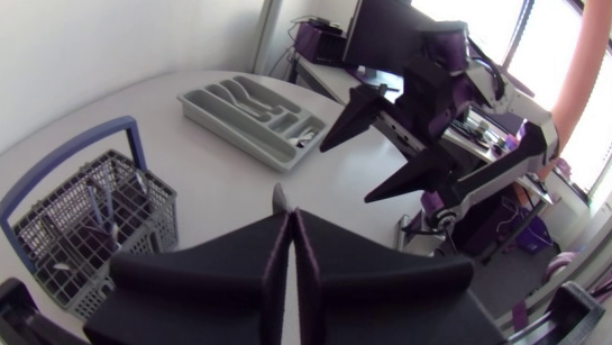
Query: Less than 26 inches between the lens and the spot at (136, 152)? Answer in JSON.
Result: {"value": true}
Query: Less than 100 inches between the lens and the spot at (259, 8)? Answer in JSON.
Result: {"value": true}
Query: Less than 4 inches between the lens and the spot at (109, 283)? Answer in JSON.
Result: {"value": false}
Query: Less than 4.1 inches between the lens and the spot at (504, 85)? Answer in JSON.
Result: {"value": false}
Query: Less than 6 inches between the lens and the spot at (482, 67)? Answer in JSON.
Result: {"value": false}
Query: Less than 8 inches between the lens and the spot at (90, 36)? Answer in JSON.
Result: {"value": false}
